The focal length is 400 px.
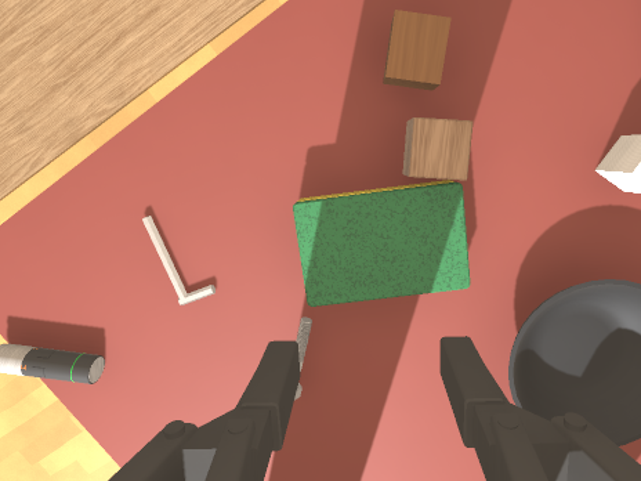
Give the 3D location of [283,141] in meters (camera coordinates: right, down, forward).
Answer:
(-0.021, -0.063, 0.251)

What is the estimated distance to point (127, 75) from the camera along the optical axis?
1.044 metres

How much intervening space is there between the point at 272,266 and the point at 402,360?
110 mm

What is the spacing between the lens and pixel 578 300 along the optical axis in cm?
24.9

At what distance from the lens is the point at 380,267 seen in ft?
0.780

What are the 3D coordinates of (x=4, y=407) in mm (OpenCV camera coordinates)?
(-221, 117, 311)

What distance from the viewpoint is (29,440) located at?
315mm

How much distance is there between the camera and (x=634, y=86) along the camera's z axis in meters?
0.224

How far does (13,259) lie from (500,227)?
0.322m

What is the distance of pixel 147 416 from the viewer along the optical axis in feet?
0.992

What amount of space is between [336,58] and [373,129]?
0.156 ft

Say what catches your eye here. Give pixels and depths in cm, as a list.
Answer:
- hex key (171, 270): 27.1 cm
- sponge (383, 242): 23.4 cm
- bowl (604, 358): 25.9 cm
- block (437, 148): 21.2 cm
- battery (46, 364): 28.0 cm
- bolt (303, 344): 27.0 cm

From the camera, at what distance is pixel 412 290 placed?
0.239 metres

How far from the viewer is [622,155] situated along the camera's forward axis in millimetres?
219
